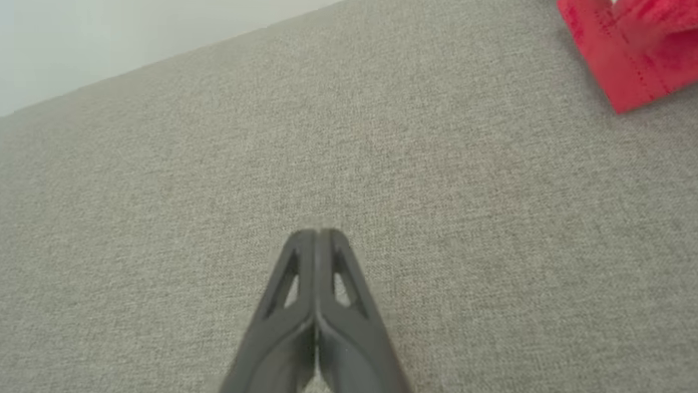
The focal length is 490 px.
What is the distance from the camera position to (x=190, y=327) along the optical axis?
176 millimetres

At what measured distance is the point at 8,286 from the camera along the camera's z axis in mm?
224

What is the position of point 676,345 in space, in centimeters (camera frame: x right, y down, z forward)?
(8.5, 3.9, 12.9)

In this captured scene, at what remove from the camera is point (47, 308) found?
0.676 ft

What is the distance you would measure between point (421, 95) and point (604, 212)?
98 mm

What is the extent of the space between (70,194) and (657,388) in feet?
0.89

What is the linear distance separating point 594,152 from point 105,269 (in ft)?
0.66

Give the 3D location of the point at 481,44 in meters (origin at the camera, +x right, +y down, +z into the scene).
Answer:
(0.065, -0.075, 0.244)

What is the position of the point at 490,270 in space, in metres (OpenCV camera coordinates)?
(0.044, 0.024, 0.157)

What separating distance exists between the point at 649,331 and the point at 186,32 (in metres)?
0.54

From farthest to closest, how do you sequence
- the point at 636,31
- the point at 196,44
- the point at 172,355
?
the point at 196,44 > the point at 172,355 > the point at 636,31

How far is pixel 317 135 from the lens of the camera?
0.752ft

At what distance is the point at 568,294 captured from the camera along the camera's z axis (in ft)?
0.48

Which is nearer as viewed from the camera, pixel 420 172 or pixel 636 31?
pixel 636 31

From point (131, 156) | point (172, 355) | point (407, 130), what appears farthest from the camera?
point (131, 156)

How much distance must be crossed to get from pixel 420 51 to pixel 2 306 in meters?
0.24

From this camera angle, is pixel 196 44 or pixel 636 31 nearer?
pixel 636 31

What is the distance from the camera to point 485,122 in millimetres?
203

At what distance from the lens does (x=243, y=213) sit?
0.21 m

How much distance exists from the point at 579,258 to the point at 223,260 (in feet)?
0.41

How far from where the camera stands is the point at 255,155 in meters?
0.23

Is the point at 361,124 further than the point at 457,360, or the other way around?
the point at 361,124

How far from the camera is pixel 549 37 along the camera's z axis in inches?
9.15
